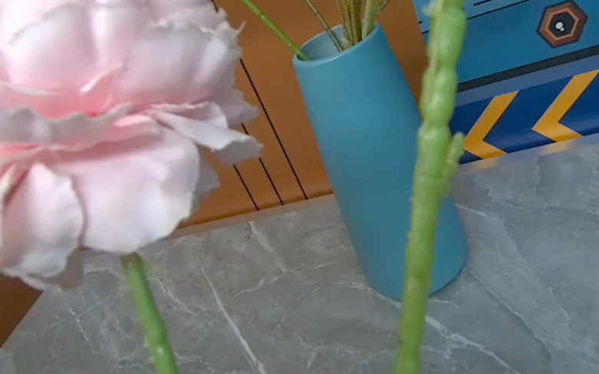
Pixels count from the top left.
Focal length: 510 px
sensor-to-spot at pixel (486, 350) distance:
0.38 metres
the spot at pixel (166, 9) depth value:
0.11 metres
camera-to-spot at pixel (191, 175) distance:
0.10 metres
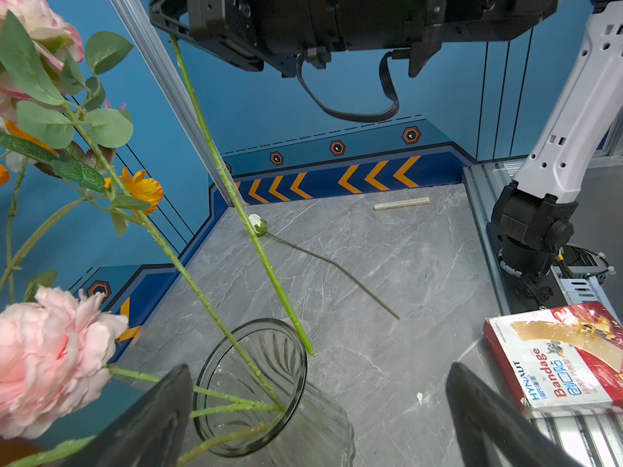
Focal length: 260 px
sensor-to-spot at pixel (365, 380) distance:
0.39 metres
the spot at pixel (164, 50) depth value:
0.68 metres
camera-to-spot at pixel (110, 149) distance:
0.25 metres
